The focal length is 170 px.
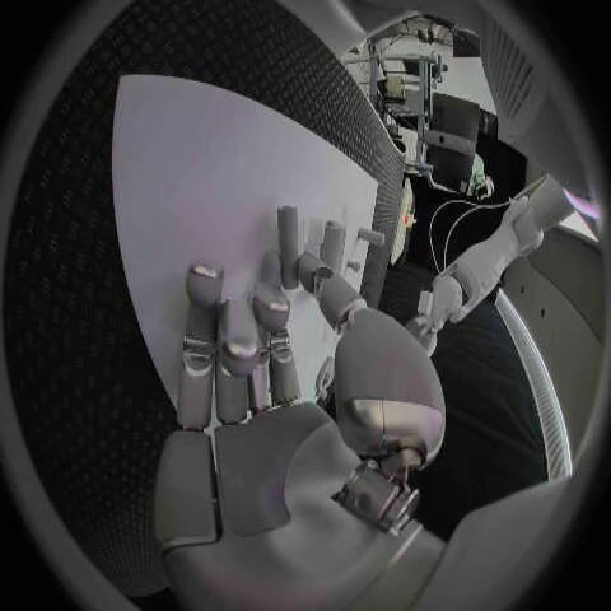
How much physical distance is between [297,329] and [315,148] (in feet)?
0.507

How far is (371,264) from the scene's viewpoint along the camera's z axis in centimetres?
41.1

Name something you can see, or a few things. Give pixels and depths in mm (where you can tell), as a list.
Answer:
- board (191,166): 66 mm
- bar (289,237)

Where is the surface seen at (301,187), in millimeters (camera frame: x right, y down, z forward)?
(0, -82, 135)

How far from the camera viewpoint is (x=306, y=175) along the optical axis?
0.443 feet

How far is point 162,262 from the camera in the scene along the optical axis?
0.069 m

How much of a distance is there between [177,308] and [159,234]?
0.115 ft

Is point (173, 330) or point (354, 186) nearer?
point (173, 330)

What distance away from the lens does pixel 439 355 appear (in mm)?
1080

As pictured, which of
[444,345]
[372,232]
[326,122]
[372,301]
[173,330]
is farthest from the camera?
[444,345]

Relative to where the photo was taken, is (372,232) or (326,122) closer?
(326,122)

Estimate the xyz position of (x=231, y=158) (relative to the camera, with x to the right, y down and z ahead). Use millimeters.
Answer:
(-41, -69, 81)

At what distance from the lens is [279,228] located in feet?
0.388

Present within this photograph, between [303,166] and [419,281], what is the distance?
2248 millimetres

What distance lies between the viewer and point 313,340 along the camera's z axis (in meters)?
0.247

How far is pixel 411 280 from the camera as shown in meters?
1.848

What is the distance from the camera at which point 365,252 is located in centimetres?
34.5
